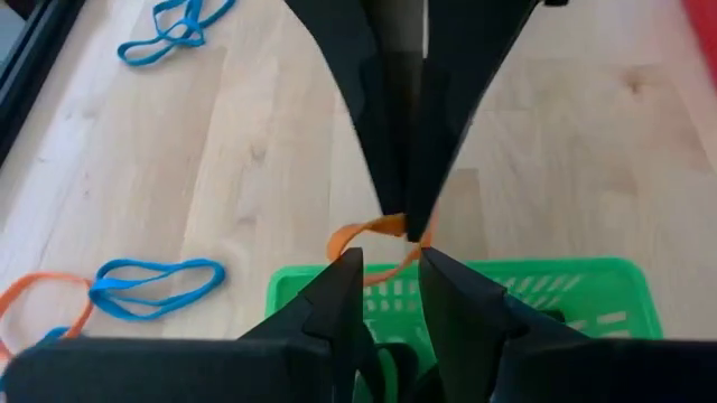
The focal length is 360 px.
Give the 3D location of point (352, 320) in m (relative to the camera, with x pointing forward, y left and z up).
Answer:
(0.077, 0.002, -0.024)

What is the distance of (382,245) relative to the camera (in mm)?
216

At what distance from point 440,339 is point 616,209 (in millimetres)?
178

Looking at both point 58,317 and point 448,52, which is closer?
point 448,52

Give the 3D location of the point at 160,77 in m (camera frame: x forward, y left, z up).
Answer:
(0.293, 0.164, 0.104)

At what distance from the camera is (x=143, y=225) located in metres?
0.237

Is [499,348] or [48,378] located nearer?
[48,378]

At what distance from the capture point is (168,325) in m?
0.208

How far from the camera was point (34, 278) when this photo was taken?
0.746 feet

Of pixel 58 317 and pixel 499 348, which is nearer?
pixel 499 348

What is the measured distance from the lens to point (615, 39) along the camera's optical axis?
0.869 feet

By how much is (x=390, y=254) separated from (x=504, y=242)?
0.067 metres

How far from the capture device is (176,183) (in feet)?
0.816

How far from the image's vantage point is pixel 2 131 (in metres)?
0.273

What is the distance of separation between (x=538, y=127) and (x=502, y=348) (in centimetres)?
21.6

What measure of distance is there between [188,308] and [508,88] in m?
0.253

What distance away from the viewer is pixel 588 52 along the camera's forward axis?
0.861 ft

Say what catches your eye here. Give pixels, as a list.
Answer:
- orange rubber band [375,233]
